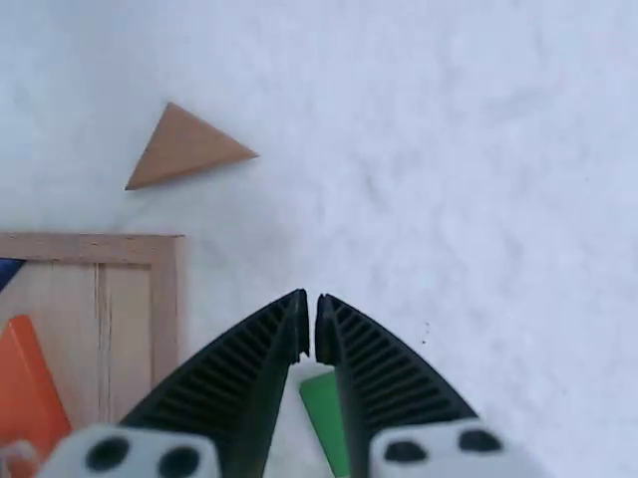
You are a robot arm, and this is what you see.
Query: Estimate the distance between the camera and the spot at (450, 188). No need to be exact. Tell me briefly.
Result: Maybe 6 inches.
Query: Along the viewing direction, how far away is the spot at (85, 187)? No need to be exact. Tell me briefly.
Result: Roughly 7 inches from the viewpoint.
Query: Along the viewing direction, how far away is the spot at (502, 405)? No need to be exact. Tell me briefly.
Result: 6 inches from the camera.
Query: The spot at (36, 41) is how far from the camera? No need to be exact. Tell me briefly.
Result: Somewhere near 7 inches.
Query: For this image, determine the depth of the spot at (178, 266). No need to be exact. Tell me briefly.
Result: 7 inches from the camera.
Query: Estimate how far from the lens the spot at (574, 114) is. No need to be exact. Tell me briefly.
Result: Estimated at 6 inches.
Query: How far is the spot at (467, 215) from where the picture was taken? No need to be exact. Answer in a sentence.
Result: The depth is 6 inches.
